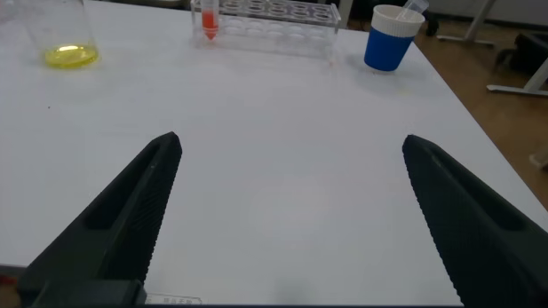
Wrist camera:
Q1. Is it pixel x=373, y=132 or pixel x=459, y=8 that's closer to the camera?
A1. Depth-wise, of pixel x=373, y=132 and pixel x=459, y=8, the nearer is pixel x=373, y=132.

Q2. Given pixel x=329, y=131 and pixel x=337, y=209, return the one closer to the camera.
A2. Of pixel x=329, y=131 and pixel x=337, y=209, the one in front from the camera's view is pixel x=337, y=209.

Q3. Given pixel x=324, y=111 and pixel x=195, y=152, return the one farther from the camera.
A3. Of pixel x=324, y=111 and pixel x=195, y=152, the one farther from the camera is pixel x=324, y=111.

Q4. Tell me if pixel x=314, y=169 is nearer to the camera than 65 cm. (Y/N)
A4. Y

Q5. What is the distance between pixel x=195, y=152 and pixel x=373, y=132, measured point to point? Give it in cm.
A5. Taking depth into account, pixel x=195, y=152 and pixel x=373, y=132 are 22.5 cm apart.

